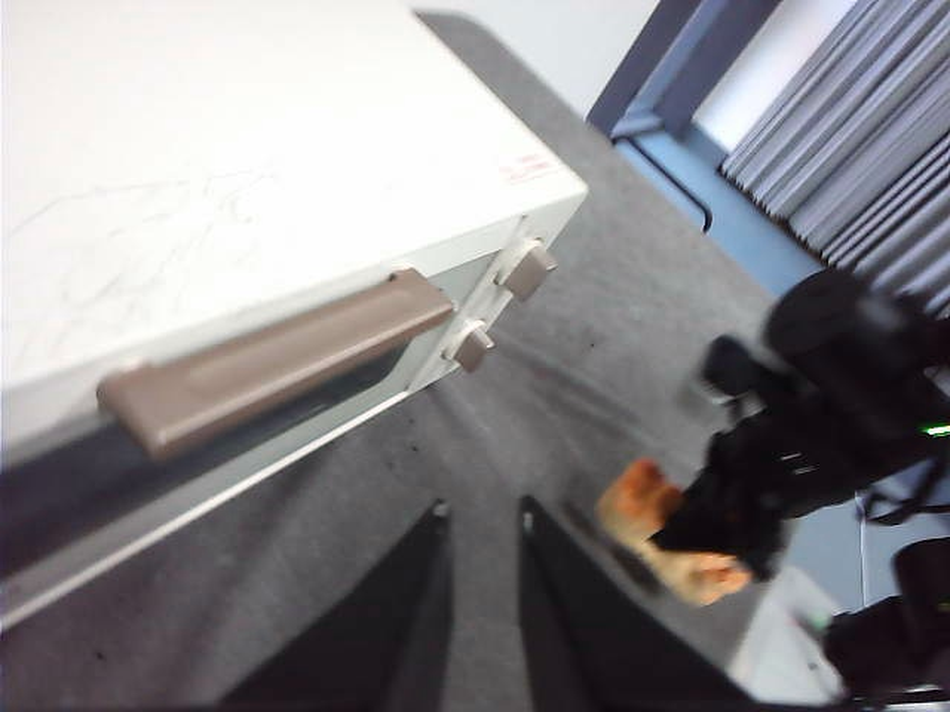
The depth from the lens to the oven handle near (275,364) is 222 millimeters.
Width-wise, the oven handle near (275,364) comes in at 27 millimeters.
